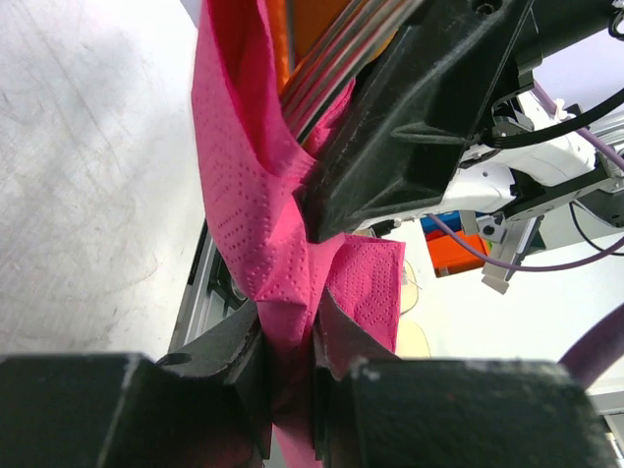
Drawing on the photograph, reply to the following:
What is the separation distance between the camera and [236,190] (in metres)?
0.080

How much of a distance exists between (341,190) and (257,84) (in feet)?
0.089

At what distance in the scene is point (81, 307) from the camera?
0.236 meters

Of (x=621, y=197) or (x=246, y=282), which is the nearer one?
(x=246, y=282)

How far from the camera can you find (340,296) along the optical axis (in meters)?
0.154

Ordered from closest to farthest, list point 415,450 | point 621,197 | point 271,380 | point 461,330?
point 415,450
point 271,380
point 621,197
point 461,330

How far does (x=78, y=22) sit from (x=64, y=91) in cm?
7.8

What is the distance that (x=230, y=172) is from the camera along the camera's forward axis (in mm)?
79

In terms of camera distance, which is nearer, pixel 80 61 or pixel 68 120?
pixel 68 120

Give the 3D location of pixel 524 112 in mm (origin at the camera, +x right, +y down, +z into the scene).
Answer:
(155, -88, 280)

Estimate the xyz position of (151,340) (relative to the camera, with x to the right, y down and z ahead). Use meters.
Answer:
(-0.118, 0.078, 0.282)

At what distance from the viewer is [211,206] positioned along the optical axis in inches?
3.40

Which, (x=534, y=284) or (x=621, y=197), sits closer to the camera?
(x=621, y=197)

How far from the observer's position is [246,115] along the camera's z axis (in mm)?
76

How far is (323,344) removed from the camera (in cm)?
8.3

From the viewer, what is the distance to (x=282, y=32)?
0.256 feet

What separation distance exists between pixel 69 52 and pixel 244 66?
29.3 centimetres

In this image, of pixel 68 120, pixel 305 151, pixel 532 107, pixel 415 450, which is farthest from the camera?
pixel 532 107

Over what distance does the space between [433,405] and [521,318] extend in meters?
2.803

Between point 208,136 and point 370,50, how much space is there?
1.49 inches

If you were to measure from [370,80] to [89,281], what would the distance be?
0.230 meters

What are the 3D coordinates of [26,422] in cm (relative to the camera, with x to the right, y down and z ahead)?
(-2.3, 1.5, 3.0)

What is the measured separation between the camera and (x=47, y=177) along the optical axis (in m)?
0.241
